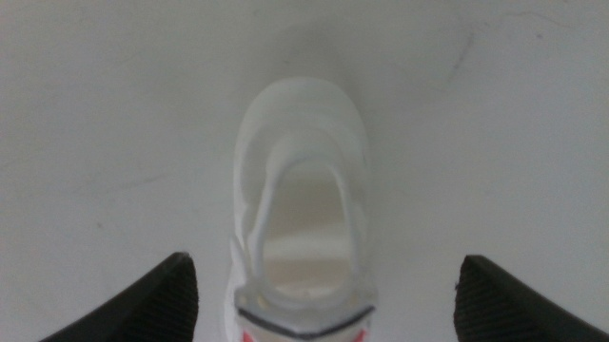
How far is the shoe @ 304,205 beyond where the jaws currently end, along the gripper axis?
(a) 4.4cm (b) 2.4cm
(a)
